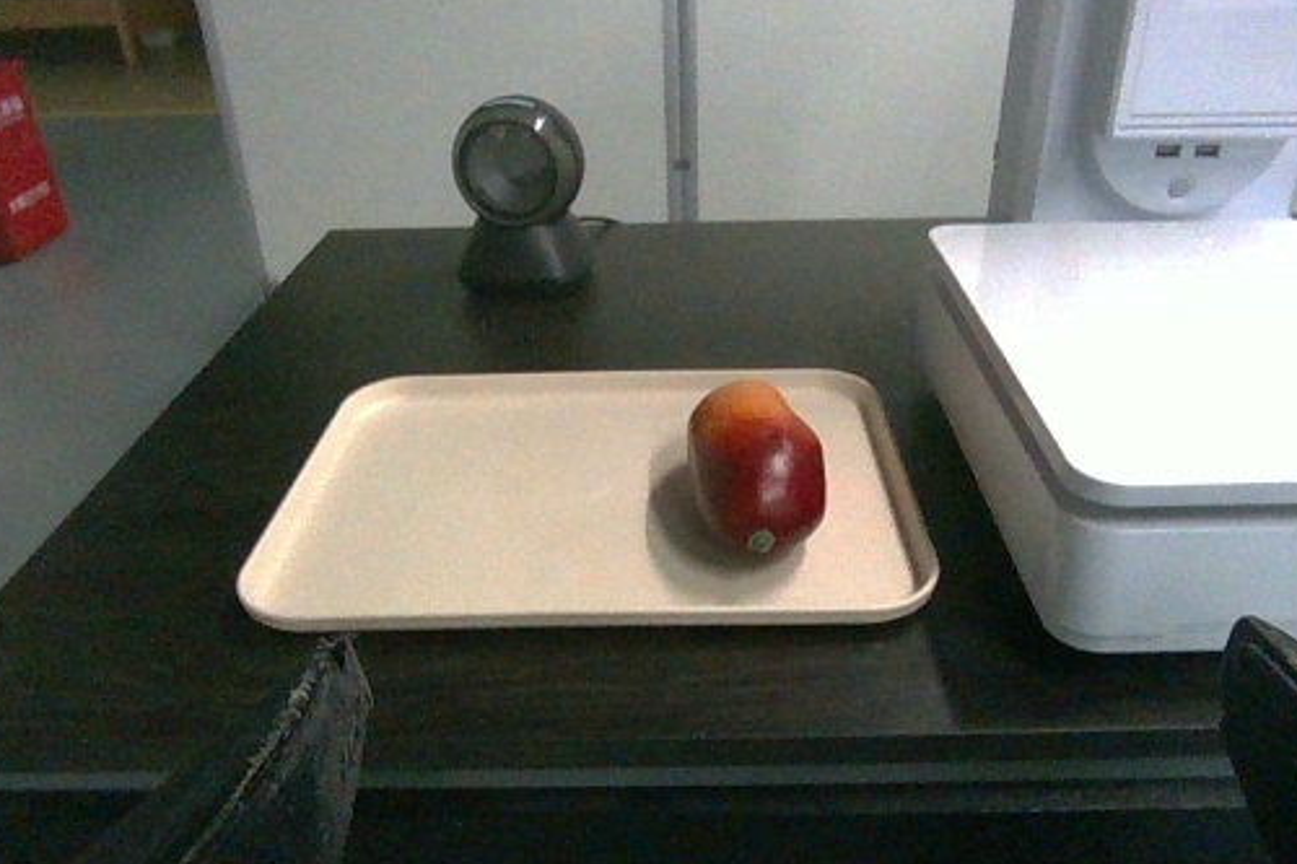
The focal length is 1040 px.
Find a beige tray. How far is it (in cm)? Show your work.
Pixel: (452, 499)
Endpoints: (282, 503), (912, 494)
Span in pixels = √((912 − 282)² + (503 − 494)²) = 630 px
Actual span ≈ 29.9 cm
Distance from the camera = focal length × actual span / span in pixels = 1040 × 29.9 / 630 = 49.4 cm
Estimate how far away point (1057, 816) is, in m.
0.39
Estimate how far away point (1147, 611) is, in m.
0.38
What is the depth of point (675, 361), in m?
0.65
